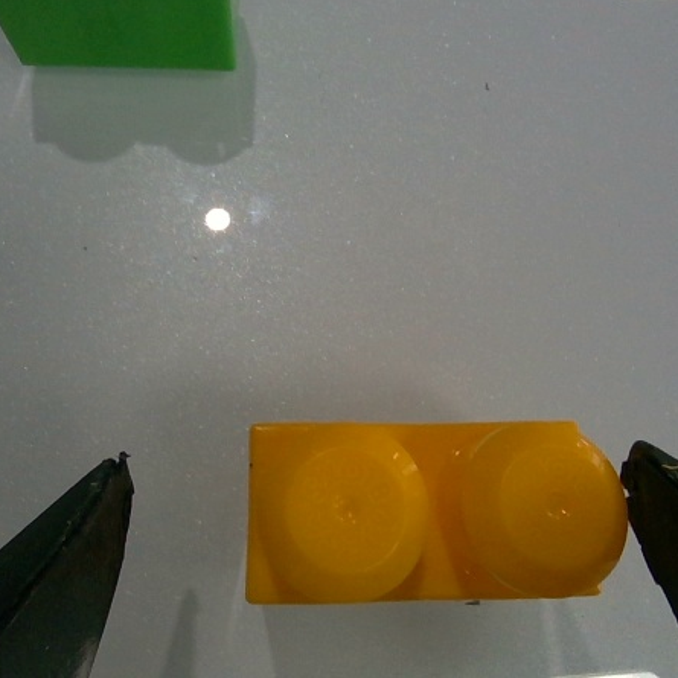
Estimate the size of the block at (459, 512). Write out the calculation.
Actual size ≈ 5.7 cm
Endpoints: (248, 514), (624, 511)
Size in pixels = √((624 − 248)² + (514 − 511)²) = 376 px
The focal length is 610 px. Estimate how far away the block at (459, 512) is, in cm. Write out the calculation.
Distance = focal length × actual size ÷ size in pixels = 610 × 5.7 ÷ 376 = 9.2 cm
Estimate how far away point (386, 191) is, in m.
0.18
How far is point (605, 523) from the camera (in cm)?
9.0
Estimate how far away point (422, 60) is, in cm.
19.1
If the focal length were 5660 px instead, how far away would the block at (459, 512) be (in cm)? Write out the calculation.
Distance = focal length × actual size ÷ size in pixels = 5660 × 5.7 ÷ 376 = 85.8 cm
